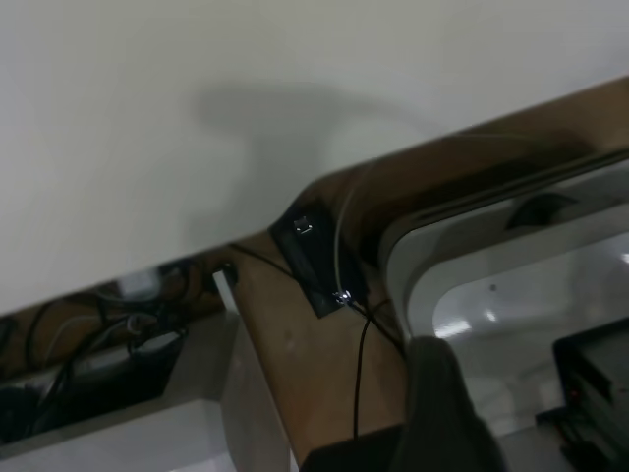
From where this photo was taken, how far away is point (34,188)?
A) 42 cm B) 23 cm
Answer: A
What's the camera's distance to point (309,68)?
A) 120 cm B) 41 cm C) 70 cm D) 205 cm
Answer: B
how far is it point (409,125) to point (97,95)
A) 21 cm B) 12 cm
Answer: A
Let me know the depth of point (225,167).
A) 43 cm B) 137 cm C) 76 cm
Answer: A
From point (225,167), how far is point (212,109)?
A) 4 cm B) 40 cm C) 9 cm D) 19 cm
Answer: A
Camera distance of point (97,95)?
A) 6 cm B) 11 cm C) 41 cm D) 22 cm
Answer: C
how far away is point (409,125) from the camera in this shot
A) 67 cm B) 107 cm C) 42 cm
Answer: C
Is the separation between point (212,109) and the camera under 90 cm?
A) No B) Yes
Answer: B
